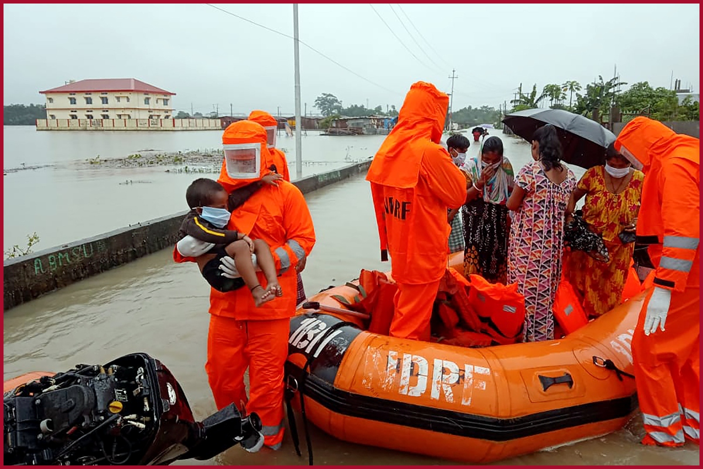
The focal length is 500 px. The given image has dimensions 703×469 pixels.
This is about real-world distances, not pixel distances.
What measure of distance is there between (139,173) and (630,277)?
1447 cm

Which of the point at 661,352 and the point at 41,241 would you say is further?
the point at 41,241

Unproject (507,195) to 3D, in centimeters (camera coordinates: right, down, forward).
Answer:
(113, -28, 357)

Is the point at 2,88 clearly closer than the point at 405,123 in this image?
Yes

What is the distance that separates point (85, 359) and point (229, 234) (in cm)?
225

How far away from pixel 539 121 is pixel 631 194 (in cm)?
88

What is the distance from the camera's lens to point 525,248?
3041 millimetres

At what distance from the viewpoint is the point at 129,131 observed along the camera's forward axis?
4138cm

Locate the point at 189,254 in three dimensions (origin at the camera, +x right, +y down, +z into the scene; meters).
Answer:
(-0.70, 0.09, 2.13)

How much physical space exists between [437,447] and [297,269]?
1072 millimetres

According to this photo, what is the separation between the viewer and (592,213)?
329cm

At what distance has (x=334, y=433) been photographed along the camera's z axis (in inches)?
93.0

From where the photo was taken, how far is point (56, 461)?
1549mm

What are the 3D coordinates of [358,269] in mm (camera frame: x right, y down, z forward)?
(79, 413, 5781)

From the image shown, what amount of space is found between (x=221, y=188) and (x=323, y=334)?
912 millimetres

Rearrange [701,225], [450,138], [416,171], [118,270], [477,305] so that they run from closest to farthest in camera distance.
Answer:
[701,225] → [416,171] → [477,305] → [450,138] → [118,270]

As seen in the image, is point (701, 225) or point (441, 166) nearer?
point (701, 225)

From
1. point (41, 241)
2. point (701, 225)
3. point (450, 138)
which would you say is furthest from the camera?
point (41, 241)

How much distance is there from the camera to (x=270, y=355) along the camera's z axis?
2.27m

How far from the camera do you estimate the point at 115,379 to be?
1762 mm

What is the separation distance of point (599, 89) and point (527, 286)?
2738cm

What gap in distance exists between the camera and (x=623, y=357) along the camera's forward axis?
2.57 metres

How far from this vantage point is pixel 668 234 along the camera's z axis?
6.73 ft
